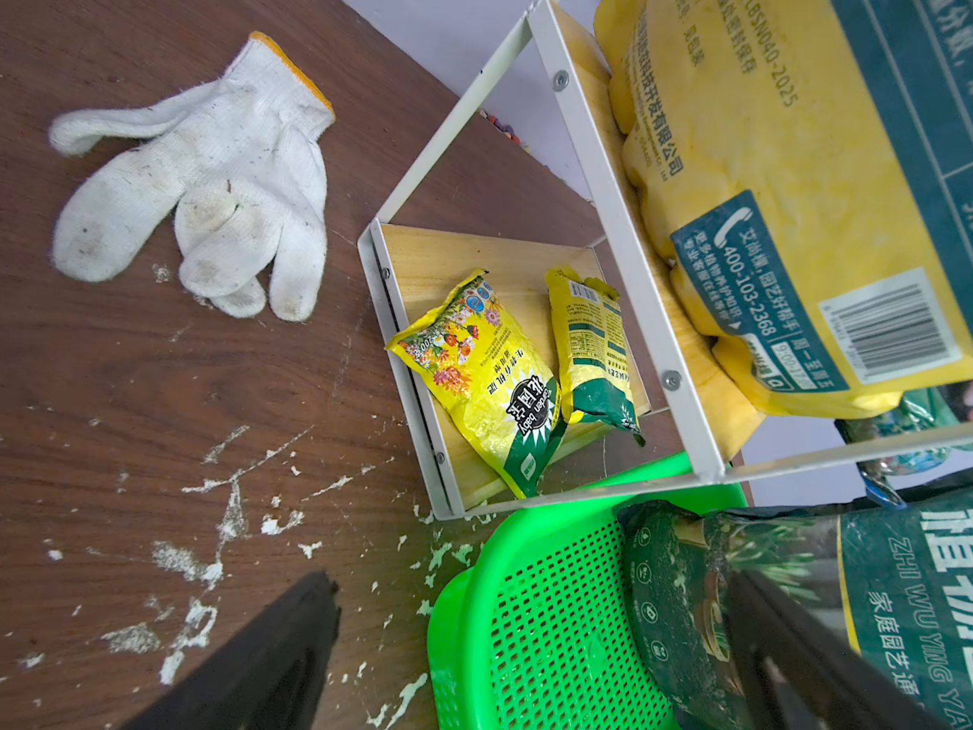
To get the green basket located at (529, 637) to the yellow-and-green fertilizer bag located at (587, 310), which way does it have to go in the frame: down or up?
up
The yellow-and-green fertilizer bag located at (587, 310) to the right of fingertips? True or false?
True
